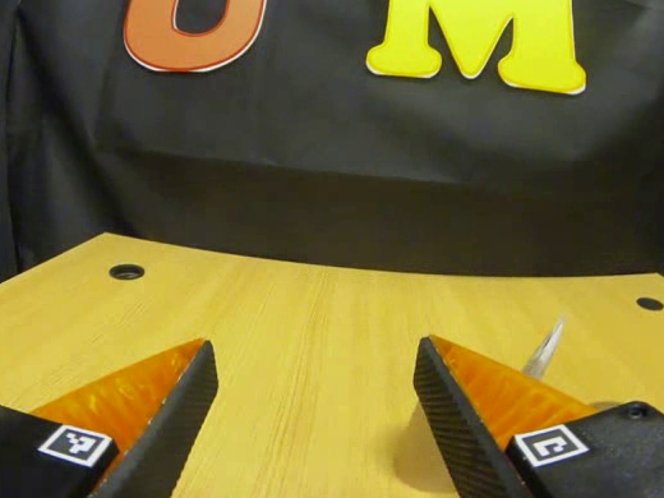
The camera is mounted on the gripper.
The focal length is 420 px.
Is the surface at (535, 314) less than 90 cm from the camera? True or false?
true

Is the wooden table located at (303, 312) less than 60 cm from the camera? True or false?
true

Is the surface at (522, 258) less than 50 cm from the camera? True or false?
false

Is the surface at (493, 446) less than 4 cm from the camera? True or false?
false

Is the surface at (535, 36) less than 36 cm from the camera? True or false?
false

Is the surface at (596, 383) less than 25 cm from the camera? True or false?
false

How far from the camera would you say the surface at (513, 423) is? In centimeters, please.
9.3 cm

